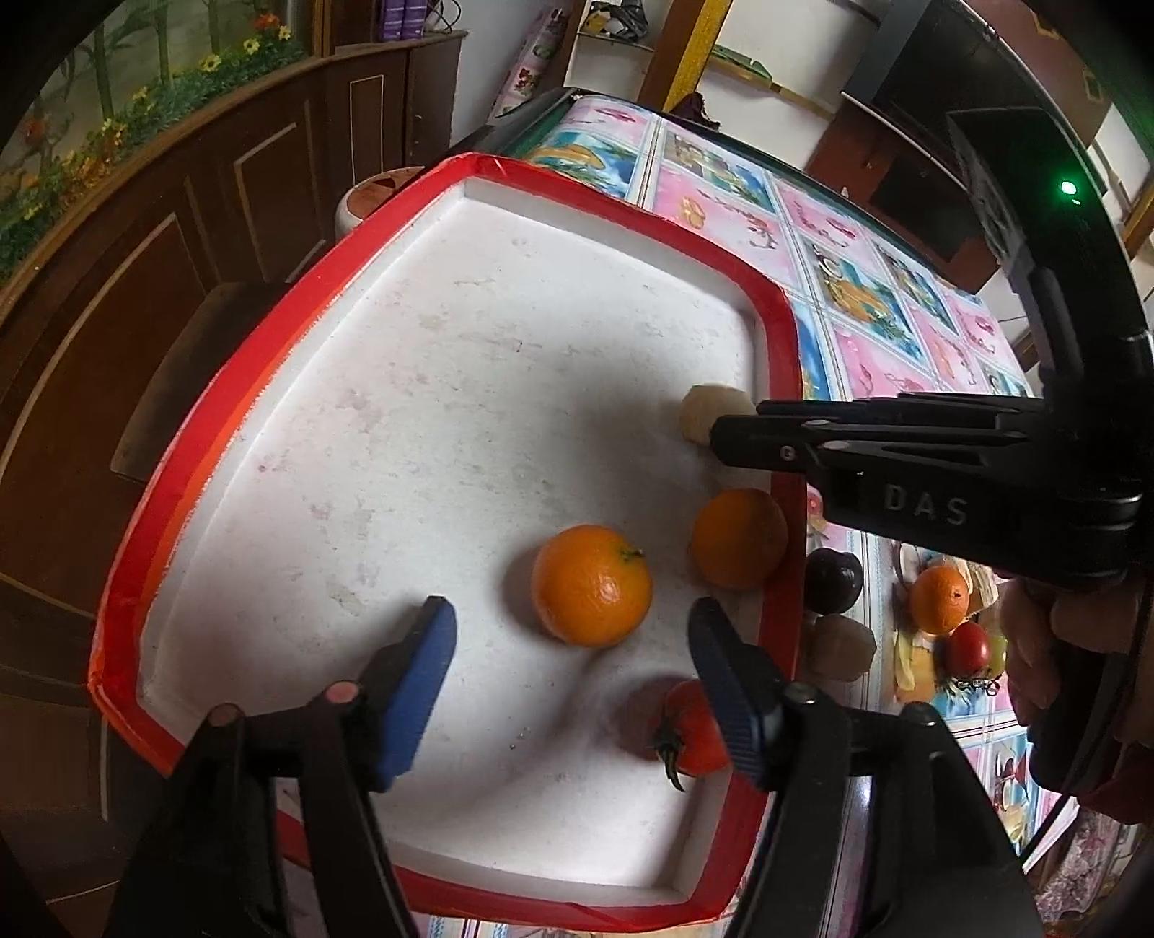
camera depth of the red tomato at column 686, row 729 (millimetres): 105
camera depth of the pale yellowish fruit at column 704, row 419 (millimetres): 167
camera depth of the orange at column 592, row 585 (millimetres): 110
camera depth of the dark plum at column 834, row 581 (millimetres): 148
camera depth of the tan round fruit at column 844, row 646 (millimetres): 134
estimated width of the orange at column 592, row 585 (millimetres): 33
